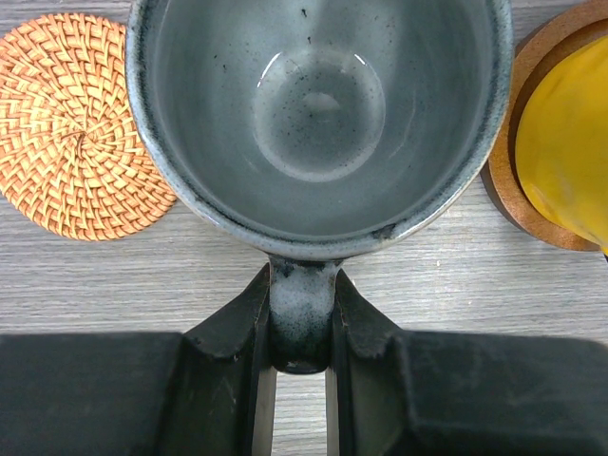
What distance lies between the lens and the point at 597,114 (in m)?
0.111

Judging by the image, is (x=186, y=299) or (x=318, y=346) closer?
(x=318, y=346)

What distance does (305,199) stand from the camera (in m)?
0.126

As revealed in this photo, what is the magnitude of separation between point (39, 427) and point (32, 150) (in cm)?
17.9

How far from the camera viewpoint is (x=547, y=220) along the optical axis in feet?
0.551

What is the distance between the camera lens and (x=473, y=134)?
8.9 cm

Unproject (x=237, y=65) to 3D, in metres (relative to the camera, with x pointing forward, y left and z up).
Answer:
(0.122, 0.022, 0.054)

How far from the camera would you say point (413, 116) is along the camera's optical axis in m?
0.121

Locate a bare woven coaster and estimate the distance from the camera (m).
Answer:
(76, 123), 0.163 m

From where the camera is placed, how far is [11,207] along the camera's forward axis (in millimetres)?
179

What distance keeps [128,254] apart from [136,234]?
11mm

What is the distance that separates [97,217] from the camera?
17.3 cm

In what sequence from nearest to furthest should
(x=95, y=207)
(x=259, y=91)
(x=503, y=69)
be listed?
1. (x=503, y=69)
2. (x=259, y=91)
3. (x=95, y=207)

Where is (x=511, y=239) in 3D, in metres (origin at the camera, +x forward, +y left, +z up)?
(0.182, -0.102, -0.005)

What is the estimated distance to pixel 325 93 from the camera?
0.439 ft

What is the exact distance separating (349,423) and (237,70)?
0.109 m

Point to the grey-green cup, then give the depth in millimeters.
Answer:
(318, 104), 134 millimeters

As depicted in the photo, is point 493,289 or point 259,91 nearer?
point 259,91

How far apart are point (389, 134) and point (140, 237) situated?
128mm
